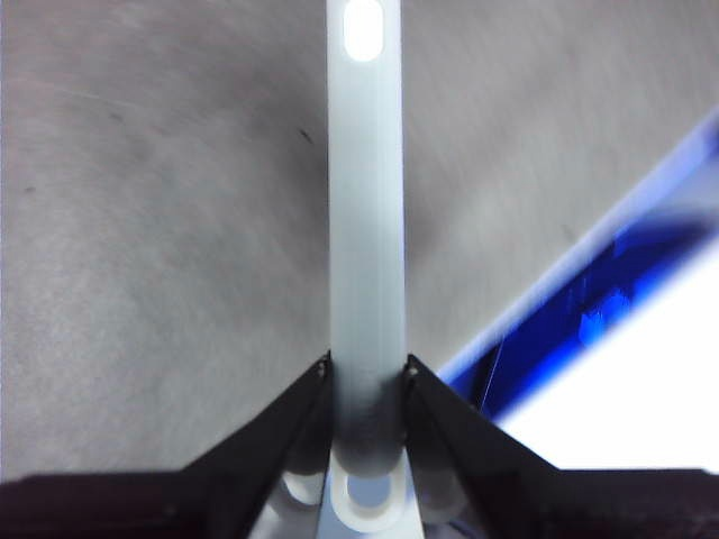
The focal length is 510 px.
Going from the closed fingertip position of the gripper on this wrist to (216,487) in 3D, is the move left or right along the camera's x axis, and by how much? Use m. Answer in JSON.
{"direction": "left", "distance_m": 0.017}

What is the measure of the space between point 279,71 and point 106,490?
0.285 metres

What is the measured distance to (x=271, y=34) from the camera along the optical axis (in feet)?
1.000

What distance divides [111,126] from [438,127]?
0.201 metres

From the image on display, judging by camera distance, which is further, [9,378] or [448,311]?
[9,378]

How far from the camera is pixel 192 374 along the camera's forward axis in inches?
11.52

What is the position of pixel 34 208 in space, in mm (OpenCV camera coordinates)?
(-209, -39, 321)

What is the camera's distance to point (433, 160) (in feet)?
0.930

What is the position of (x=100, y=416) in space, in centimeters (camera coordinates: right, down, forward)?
(-15.6, 8.5, 29.9)

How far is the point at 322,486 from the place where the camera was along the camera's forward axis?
12.0cm

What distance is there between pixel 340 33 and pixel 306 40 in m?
0.208

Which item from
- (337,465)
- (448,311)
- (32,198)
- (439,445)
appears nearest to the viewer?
(439,445)

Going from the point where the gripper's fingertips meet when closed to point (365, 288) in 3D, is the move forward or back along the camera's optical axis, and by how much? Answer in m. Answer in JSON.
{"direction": "back", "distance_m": 0.019}

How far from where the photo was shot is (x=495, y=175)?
0.277 metres

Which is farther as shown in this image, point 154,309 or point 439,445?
point 154,309

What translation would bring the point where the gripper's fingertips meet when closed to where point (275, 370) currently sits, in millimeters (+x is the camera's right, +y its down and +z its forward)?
(-51, 29, 153)

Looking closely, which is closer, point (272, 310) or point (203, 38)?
point (272, 310)

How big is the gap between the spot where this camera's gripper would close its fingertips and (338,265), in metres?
0.033

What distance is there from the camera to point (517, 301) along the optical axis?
26.9 centimetres

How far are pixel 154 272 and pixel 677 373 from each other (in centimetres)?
29.0

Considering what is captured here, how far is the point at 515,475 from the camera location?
0.063 metres

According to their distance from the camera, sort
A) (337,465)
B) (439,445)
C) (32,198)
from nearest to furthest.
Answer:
(439,445), (337,465), (32,198)

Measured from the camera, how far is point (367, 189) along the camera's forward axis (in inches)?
4.44

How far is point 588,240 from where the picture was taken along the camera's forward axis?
0.267 m

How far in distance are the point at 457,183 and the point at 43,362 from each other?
0.267 meters

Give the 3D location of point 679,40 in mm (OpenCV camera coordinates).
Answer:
(163, -121, 268)

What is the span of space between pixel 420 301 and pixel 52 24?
11.79 inches
